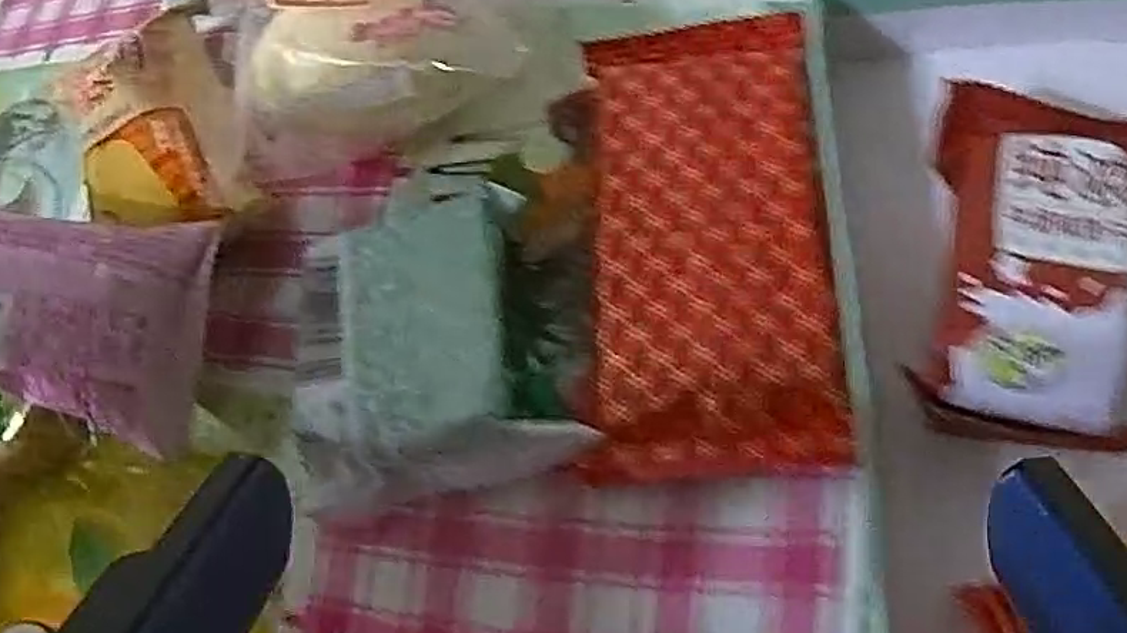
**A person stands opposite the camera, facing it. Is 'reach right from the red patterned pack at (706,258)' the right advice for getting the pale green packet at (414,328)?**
yes

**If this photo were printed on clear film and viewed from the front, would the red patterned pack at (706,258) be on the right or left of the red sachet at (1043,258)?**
left

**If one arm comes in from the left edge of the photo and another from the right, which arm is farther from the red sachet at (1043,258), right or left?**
left

